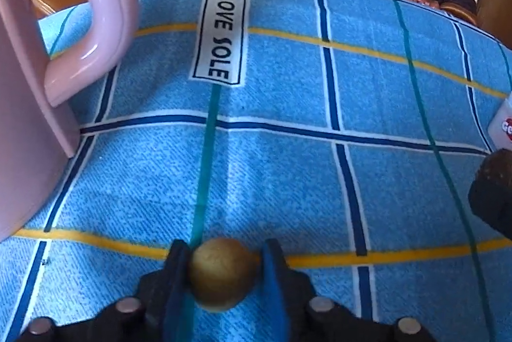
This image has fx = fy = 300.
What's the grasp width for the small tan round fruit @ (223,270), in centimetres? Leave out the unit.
2.5
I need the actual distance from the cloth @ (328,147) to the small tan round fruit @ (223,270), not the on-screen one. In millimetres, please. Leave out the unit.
102
